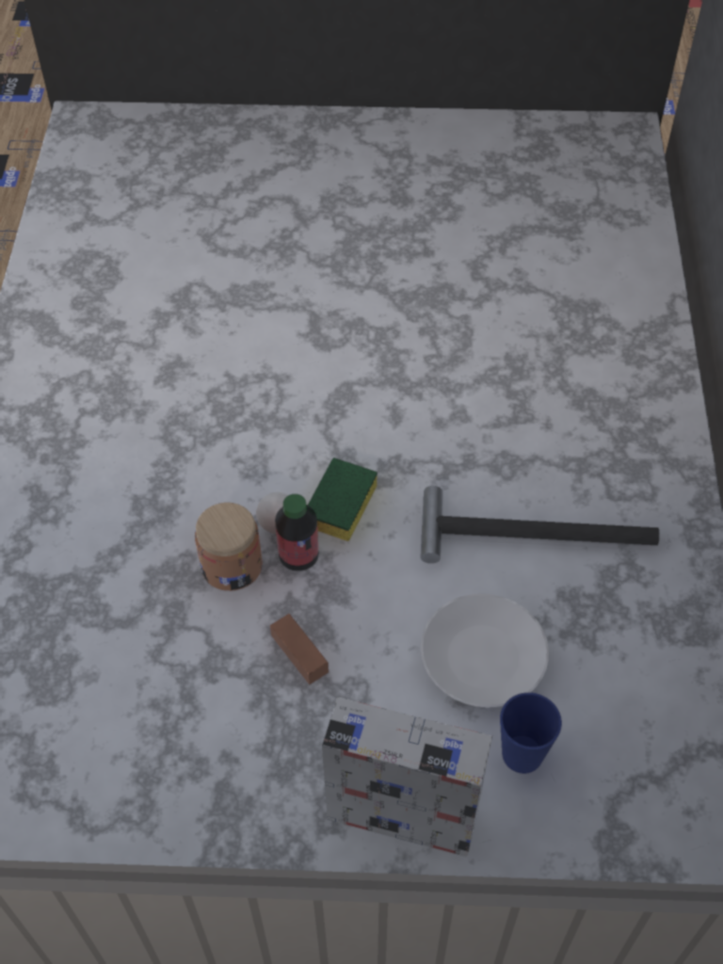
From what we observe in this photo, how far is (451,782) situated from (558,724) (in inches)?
8.22

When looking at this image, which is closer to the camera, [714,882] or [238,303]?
[714,882]

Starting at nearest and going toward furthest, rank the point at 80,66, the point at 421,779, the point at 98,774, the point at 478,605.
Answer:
the point at 421,779 < the point at 98,774 < the point at 478,605 < the point at 80,66

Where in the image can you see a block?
(299, 649)

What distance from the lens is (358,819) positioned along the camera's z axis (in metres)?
1.432

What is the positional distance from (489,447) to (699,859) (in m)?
0.633

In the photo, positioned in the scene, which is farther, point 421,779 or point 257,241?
point 257,241

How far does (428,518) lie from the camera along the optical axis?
1681mm

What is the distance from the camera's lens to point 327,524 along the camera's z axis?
1676 millimetres

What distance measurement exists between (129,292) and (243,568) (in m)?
0.591

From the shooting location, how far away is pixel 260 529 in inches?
67.01

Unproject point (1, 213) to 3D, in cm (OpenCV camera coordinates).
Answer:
(-91.0, -68.0, 313.9)

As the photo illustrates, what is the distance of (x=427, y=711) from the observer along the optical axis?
1.542 metres

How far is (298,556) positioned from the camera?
1634mm

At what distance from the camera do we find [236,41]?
213.7cm

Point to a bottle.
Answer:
(297, 534)

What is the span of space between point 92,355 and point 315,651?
0.631m

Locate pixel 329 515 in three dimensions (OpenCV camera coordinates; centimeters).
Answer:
(-4.4, 4.5, 167.6)

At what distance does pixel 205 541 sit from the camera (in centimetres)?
157.3
